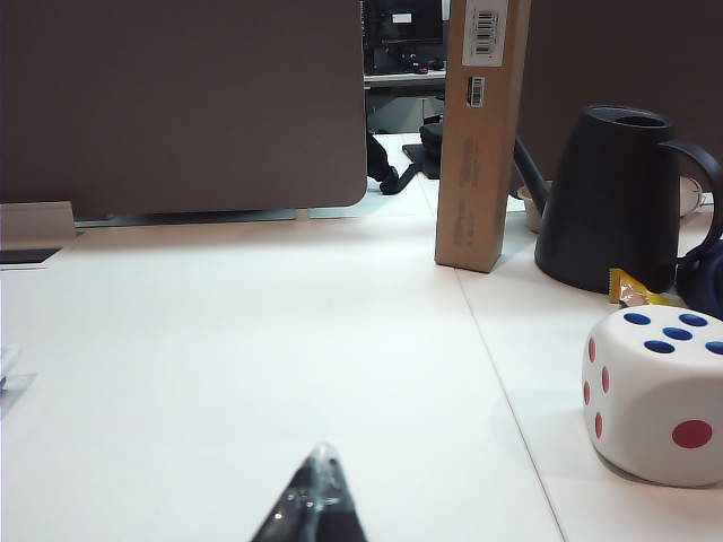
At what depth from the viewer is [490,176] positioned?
55.4 centimetres

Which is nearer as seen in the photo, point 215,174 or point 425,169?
point 215,174

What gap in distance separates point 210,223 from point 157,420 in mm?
462

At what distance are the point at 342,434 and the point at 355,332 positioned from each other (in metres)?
0.137

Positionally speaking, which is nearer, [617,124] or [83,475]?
[83,475]

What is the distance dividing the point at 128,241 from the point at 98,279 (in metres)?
0.130

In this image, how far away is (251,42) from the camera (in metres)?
0.667

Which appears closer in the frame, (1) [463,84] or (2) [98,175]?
(1) [463,84]

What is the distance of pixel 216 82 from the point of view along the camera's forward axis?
27.10 inches

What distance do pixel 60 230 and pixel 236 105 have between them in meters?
0.313

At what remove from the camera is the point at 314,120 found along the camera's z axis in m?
0.717

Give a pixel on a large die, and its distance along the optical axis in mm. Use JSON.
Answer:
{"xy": [655, 390], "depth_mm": 288}

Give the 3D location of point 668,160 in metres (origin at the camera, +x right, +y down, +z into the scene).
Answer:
(0.292, -0.105, 0.502)

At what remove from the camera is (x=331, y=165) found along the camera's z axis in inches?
29.46

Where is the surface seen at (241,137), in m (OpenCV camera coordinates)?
(-0.178, -0.186, 0.723)

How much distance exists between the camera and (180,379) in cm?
42.3

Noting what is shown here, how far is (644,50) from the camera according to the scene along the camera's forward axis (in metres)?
0.661

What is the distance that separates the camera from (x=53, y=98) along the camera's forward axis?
2.267 feet

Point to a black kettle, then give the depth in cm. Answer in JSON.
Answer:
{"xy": [609, 202], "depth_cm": 52.0}
